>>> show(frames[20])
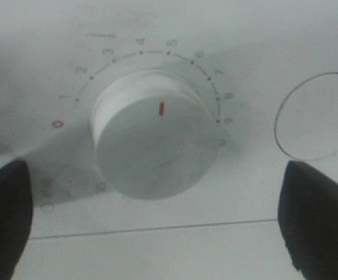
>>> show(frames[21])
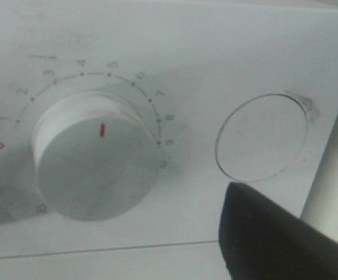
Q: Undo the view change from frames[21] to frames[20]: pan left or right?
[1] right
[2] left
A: 1
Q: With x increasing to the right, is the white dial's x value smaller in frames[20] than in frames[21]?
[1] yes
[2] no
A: 2
